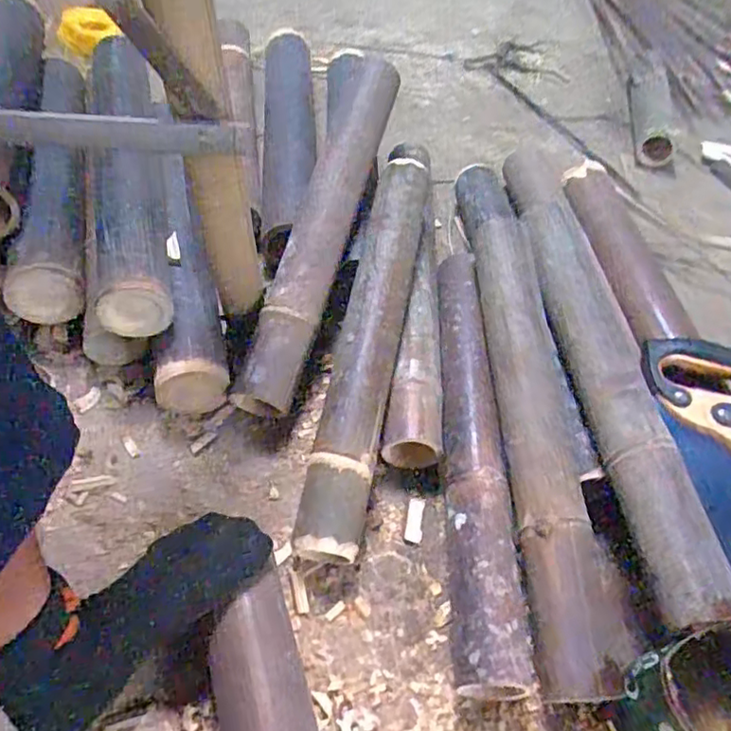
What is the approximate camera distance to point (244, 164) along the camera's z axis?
0.605 meters

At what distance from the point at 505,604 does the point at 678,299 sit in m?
0.544

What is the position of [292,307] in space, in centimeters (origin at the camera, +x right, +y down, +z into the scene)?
(-8.0, -6.4, 69.0)

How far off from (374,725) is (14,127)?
22.59 inches

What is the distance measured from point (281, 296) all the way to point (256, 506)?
22.5 cm

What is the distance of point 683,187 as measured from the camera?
0.984 metres

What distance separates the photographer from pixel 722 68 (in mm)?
1162

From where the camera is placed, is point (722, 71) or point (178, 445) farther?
point (722, 71)

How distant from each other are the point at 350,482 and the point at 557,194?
52.0 cm

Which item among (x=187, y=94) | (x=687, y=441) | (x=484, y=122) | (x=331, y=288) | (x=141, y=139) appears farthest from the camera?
(x=484, y=122)

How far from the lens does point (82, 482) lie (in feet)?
2.090

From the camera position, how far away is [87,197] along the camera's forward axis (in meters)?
0.612

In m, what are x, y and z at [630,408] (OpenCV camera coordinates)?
(0.256, 0.042, 0.610)

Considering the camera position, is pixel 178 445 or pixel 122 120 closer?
pixel 122 120

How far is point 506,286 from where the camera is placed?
28.64 inches

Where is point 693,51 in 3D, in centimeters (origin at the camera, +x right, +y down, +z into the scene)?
(62.7, -60.0, 120.6)

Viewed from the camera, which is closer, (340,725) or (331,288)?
(340,725)

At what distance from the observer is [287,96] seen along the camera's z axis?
116.9 cm

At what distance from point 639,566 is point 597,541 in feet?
0.131

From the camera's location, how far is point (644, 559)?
1.782 feet

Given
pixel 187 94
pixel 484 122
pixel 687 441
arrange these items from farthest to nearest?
pixel 484 122, pixel 687 441, pixel 187 94

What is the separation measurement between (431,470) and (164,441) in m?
0.287

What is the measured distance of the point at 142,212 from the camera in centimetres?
64.6
